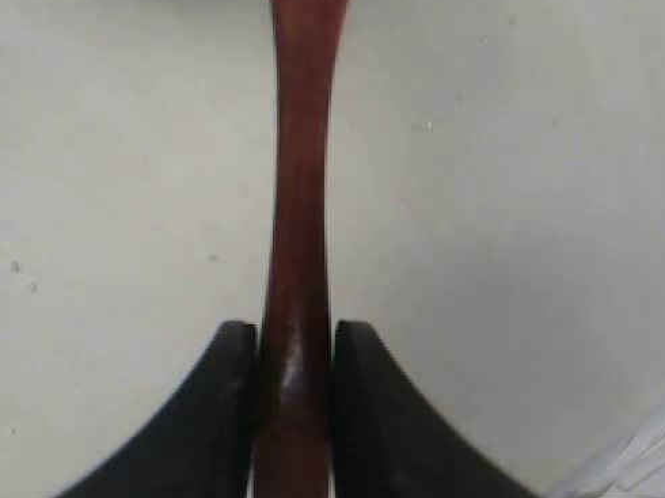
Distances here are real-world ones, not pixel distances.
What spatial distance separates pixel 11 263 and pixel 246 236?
8.1 centimetres

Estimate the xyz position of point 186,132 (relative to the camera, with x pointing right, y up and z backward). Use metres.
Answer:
(-0.049, 0.039, -0.219)

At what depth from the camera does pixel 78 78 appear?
19.5cm

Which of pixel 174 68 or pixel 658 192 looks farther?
pixel 658 192

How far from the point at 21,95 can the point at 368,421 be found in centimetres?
15.7

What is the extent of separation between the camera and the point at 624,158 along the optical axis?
0.31m

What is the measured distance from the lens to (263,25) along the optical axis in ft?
0.68

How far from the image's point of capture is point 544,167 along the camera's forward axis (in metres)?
0.29

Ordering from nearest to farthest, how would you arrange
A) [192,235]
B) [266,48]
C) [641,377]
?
[266,48] < [192,235] < [641,377]

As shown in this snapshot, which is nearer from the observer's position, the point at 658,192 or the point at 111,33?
the point at 111,33

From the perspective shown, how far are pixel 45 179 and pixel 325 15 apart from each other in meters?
0.15

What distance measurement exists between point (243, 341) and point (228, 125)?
13.2 cm

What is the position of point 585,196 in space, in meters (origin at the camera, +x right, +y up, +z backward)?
(0.117, 0.025, -0.316)

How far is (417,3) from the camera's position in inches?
8.87

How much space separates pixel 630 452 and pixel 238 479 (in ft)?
1.45

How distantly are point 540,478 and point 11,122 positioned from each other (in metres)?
0.38

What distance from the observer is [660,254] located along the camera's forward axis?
0.36 m

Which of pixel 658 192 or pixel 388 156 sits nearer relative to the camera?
pixel 388 156

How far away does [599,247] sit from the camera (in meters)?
0.34

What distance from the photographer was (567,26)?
25.6cm

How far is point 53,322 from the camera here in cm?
24.1

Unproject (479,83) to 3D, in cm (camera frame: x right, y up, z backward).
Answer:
(5.6, 6.3, -25.5)

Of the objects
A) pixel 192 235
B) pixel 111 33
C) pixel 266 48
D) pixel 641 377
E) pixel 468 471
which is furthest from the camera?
pixel 641 377
